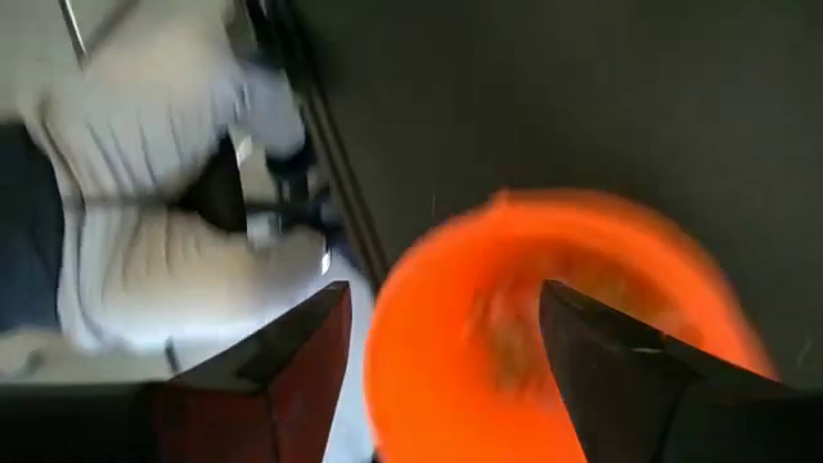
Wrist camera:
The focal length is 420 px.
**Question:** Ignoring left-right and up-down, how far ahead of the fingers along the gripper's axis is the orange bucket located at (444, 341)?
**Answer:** about 9.4 cm

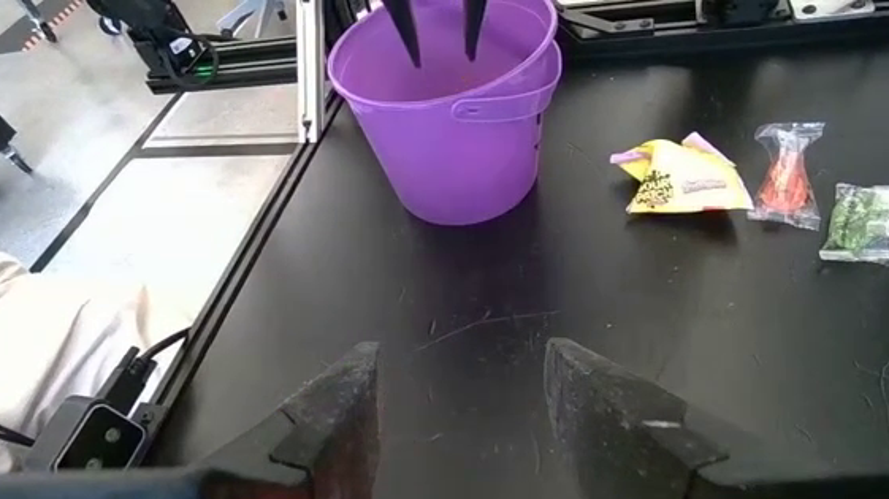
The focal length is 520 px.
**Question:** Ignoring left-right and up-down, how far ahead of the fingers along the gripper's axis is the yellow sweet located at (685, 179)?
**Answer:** about 23.2 cm

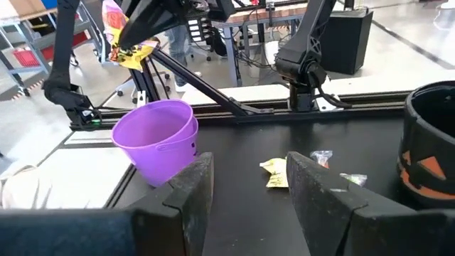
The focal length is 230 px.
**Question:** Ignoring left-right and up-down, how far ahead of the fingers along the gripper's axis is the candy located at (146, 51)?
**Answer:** about 17.9 cm

